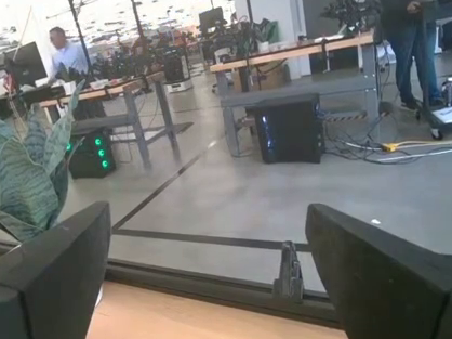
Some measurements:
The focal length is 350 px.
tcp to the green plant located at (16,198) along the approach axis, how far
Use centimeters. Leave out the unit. 18.5
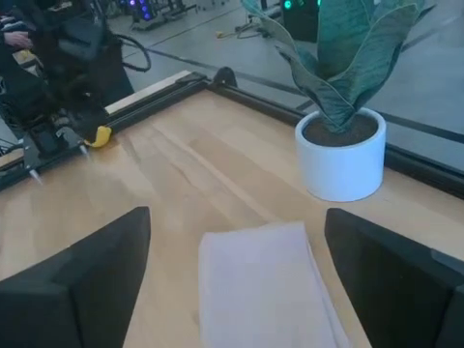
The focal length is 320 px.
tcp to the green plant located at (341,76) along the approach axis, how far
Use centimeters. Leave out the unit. 18.3
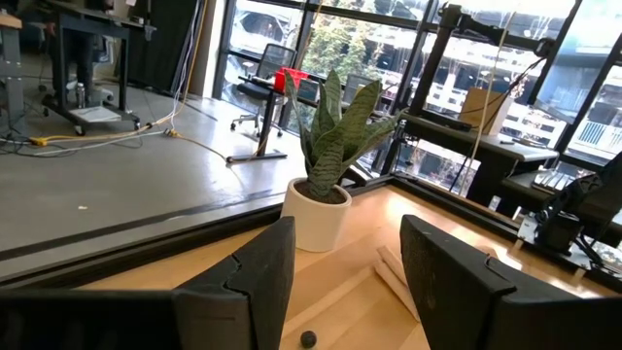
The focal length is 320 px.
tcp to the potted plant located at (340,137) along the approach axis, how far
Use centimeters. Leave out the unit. 30.4
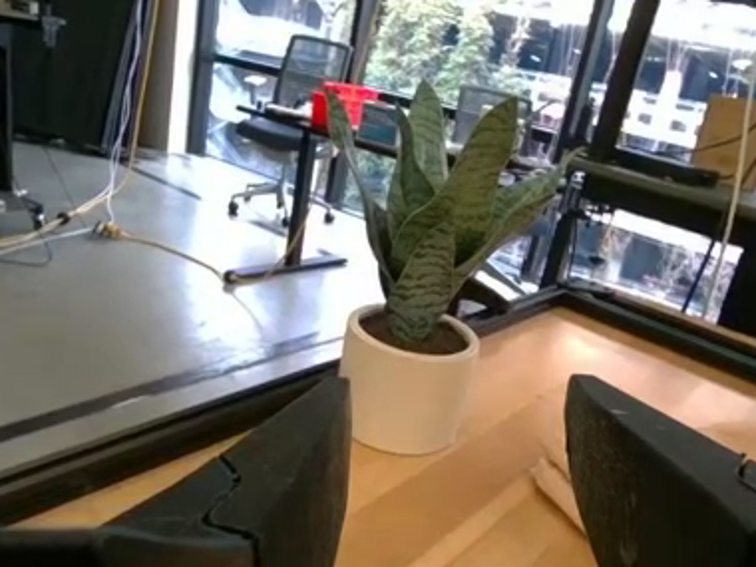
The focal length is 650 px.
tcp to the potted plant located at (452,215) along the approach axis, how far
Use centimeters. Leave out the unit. 30.7
